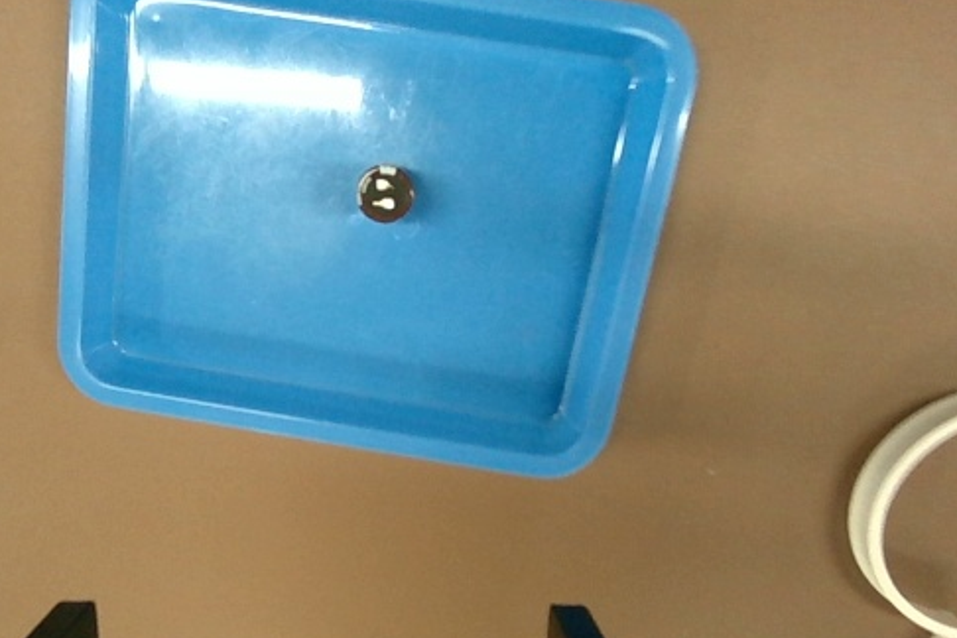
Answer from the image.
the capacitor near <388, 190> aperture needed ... 3.0 cm
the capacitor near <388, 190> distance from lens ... 40.2 cm
